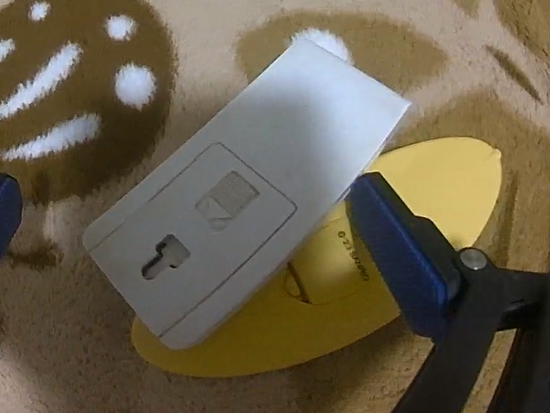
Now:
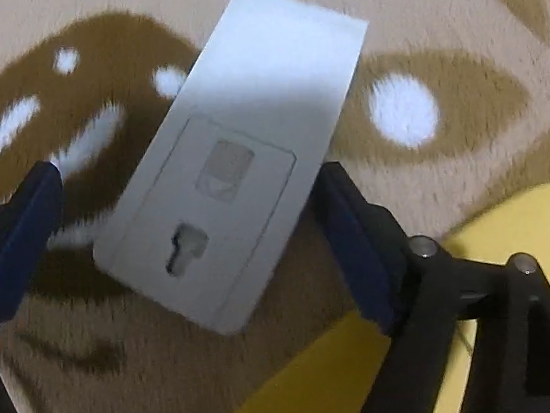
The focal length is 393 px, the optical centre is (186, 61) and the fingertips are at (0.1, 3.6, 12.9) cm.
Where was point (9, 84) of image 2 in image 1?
out of view
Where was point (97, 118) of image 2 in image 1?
[58, 55]
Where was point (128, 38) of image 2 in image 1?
out of view
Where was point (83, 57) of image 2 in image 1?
[52, 7]
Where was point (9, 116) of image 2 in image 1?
out of view
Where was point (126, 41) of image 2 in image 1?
out of view
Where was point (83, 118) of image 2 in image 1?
[47, 55]
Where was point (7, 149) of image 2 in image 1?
out of view
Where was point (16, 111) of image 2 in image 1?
out of view
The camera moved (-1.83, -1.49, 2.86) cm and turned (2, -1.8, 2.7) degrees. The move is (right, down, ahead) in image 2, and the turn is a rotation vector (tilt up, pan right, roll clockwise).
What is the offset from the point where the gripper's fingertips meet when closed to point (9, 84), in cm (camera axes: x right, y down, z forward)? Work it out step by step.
Same point in image 1: out of view, so can't triangulate
Depth ~ 15.6 cm
Right of the camera ~ -7.6 cm
Down from the camera ~ 1.0 cm
Offset = (right, down, depth) - fingertips = (-7.6, 1.0, 15.6) - (0.1, 3.6, 12.9) = (-7.7, -2.6, 2.7) cm
Would the fingertips close on that exact spot? no
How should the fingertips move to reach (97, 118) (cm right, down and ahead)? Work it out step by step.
Same point in image 1: (58, 55)
Lens distortion: small
Without the rotation = (58, 55) rotated by (-2, 1.8, -2.7) degrees = (72, 74)
Shift in y = 74 - 118 = -44 px
Pixels from centre = 74 - 61 = 13 px
Depth = (focal length * move down - pixels from centre * move ahead) / shift = (393 * (-1.49) - 13 * 2.86) / (-44) = (-585.57 - 37.18) / (-44) = -622.75 / (-44) = 14.2 cm
Right of the camera = (x - centre x) * depth / focal length = (97 - 186) * 14.2 / 393 = -3.2 cm
Down from the camera = (y - centre y) * depth / focal length = (118 - 61) * 14.2 / 393 = 2.1 cm
Offset = (right, down, depth) - fingertips = (-3.2, 2.1, 14.2) - (0.1, 3.6, 12.9) = (-3.3, -1.5, 1.3) cm
Would the fingertips close on that exact spot? no
